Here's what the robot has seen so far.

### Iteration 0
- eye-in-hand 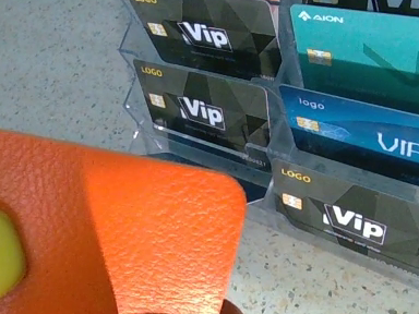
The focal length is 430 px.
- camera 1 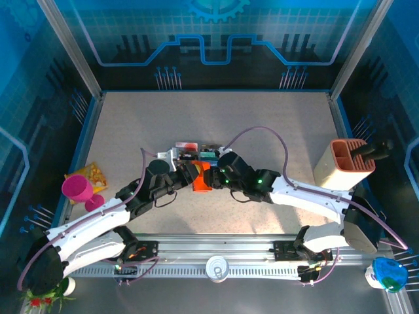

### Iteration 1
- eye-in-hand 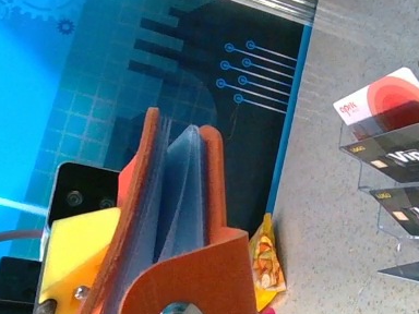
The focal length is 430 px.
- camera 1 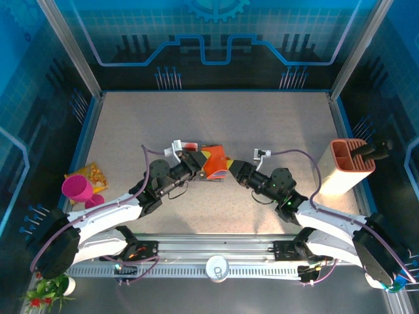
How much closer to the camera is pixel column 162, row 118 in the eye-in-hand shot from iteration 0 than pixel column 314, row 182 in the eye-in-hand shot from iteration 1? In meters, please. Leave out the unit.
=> 0.326
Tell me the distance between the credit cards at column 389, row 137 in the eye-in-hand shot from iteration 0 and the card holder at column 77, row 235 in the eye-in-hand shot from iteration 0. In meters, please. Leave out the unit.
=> 0.140
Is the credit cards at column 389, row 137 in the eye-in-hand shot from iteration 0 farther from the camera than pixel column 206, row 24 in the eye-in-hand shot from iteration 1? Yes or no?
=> no
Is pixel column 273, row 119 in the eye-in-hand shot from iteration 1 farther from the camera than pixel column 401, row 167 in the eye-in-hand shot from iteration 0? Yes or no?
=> yes
